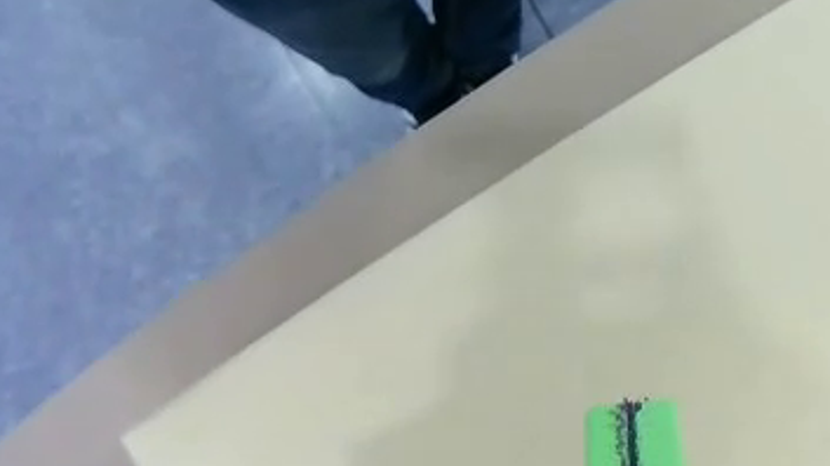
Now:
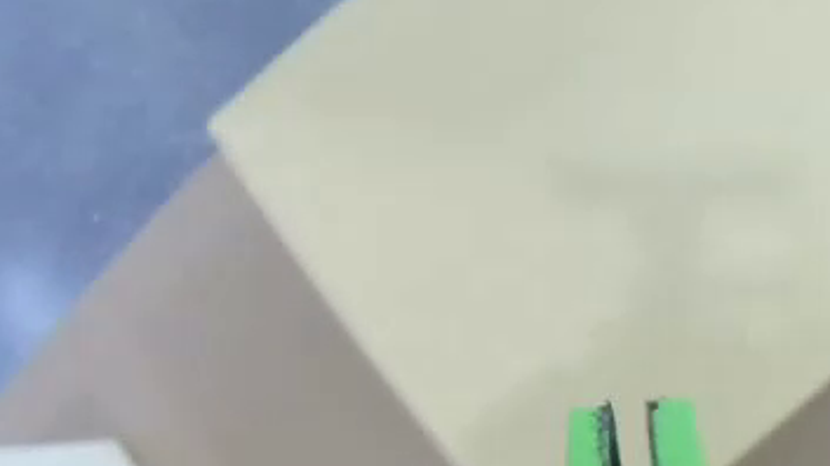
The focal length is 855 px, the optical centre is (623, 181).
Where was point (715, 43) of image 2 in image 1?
[781, 440]
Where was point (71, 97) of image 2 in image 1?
out of view
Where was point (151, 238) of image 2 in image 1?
[40, 429]
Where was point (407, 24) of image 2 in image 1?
[388, 365]
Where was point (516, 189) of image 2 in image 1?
out of view
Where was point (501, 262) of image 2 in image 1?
out of view
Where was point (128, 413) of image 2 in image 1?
out of view
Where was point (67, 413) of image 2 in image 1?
out of view
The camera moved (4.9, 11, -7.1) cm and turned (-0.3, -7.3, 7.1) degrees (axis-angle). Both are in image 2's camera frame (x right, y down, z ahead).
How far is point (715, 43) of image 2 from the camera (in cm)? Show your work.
In image 1: (781, 440)
Lens distortion: too large to triangulate
Depth by eye ~ 29.0 cm
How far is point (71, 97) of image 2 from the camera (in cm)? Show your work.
In image 1: out of view, so can't triangulate
Depth by eye ~ 145.6 cm
